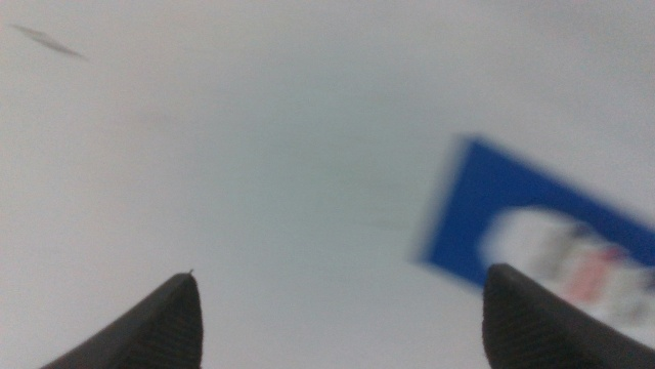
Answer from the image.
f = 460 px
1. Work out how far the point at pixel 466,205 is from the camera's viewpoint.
12.2 inches
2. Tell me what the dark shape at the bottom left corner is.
It is most likely one of the gripper's own fingers.
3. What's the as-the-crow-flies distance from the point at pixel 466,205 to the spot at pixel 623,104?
5.1 inches
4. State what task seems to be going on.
Unclear; perhaps reaching over a pale surface
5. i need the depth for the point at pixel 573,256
12.3 inches
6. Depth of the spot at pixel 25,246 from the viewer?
11.6 inches
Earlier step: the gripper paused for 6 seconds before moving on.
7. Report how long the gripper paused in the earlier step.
6 seconds
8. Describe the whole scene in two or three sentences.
A blurry, pale whitish-grey surface fills most of the view, with a small dark mark near the top left. A blue patch with white and reddish shapes on it lies at the right, and two dark gripper fingers reach in from the bottom edge.
